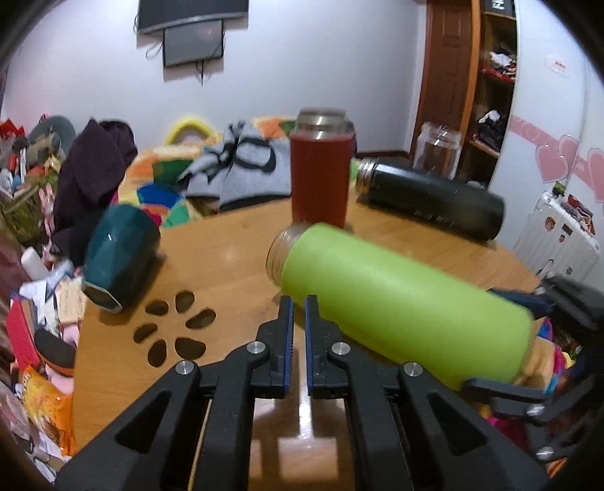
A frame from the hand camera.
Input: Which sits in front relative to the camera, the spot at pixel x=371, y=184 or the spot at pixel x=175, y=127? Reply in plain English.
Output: The spot at pixel x=371, y=184 is in front.
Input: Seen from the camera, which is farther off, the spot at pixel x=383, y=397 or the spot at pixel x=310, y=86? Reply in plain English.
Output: I think the spot at pixel x=310, y=86.
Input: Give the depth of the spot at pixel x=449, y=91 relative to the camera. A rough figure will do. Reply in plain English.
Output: It's about 5 feet away.
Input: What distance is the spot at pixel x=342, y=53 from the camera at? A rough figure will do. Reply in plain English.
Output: It's roughly 5 feet from the lens.
